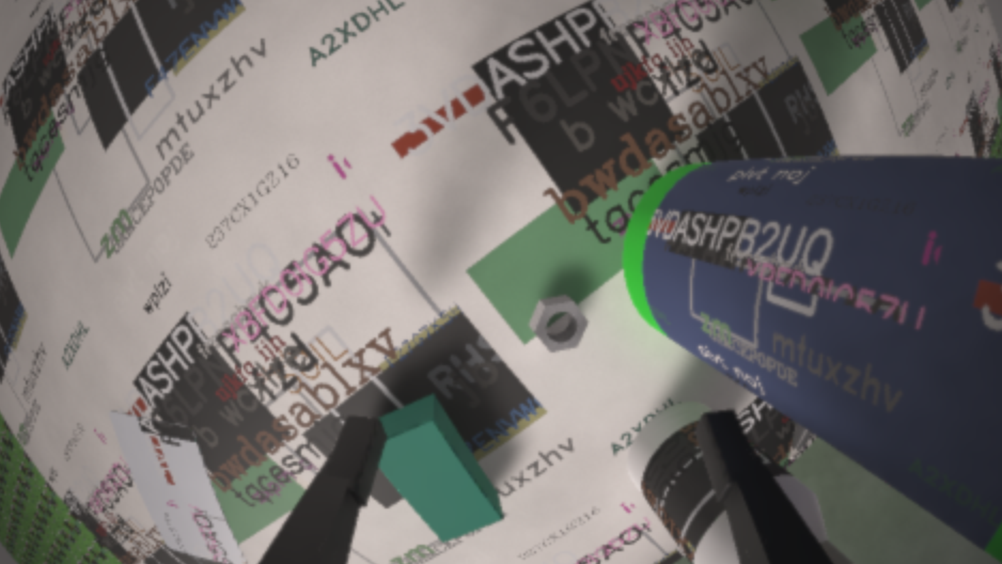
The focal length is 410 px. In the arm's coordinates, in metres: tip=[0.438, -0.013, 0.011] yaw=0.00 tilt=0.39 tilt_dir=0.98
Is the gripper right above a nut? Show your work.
Nut: pixel (569, 332)
Spot straight below the gripper: (513, 369)
Offset right in the image ~ 0.018 m
Offset up in the image ~ 0.013 m
Image right, in the arm's axes = (cos(yaw), sin(yaw)) = (cos(0.00), sin(0.00)) = (1.000, 0.000)
Image up, in the arm's axes = (-sin(yaw), cos(yaw)) = (0.000, 1.000)
Move = offset right * image right + offset up * image up = 0.018 * (1.000, 0.000) + 0.013 * (0.000, 1.000) = (0.018, 0.013) m
New position = tip + move = (0.438, -0.013) + (0.018, 0.013) = (0.456, 0.000) m
Distance to move = sqrt(0.018**2 + 0.013**2) = 0.022 m
Lined up (within 0.02 m)? 0.022 >= 0.02, so no
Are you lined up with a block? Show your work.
Block: pixel (436, 471)
Spot straight below the gripper: (513, 369)
Offset right in the image ~ -0.030 m
Offset up in the image ~ -0.027 m
Image right, in the arm's axes = (cos(yaw), sin(yaw)) = (cos(0.00), sin(0.00)) = (1.000, 0.000)
Image up, in the arm's axes = (-sin(yaw), cos(yaw)) = (0.000, 1.000)
Move = offset right * image right + offset up * image up = -0.030 * (1.000, 0.000) + (-0.027) * (0.000, 1.000) = (-0.030, -0.027) m
New position = tip + move = (0.438, -0.013) + (-0.030, -0.027) = (0.408, -0.040) m
Distance to move = sqrt((-0.030)**2 + (-0.027)**2) = 0.040 m
Lined up (within 0.02 m)? 0.040 >= 0.02, so no
